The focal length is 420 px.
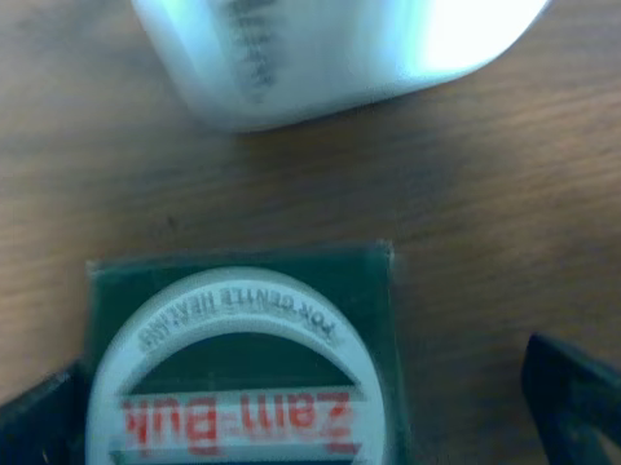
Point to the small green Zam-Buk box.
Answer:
(241, 362)

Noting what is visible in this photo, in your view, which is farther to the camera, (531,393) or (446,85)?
(446,85)

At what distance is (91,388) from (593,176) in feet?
0.422

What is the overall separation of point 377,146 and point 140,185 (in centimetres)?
6.8

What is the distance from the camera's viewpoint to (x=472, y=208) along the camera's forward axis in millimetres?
110

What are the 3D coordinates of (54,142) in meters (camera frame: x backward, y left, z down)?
(-0.125, 0.077, -0.027)

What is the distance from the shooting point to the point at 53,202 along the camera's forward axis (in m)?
0.120

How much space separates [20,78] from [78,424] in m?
0.114

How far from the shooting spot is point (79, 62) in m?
0.133

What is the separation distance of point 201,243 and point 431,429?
0.073 metres

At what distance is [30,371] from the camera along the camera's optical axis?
4.22 inches

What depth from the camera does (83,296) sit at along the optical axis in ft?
0.366

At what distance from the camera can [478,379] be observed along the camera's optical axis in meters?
0.098

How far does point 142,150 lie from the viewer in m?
0.122

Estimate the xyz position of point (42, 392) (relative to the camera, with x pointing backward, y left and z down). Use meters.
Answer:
(-0.072, 0.046, 0.028)

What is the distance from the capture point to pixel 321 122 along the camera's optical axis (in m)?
0.118

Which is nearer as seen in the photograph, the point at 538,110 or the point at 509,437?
the point at 509,437

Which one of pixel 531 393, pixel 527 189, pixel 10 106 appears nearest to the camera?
pixel 531 393
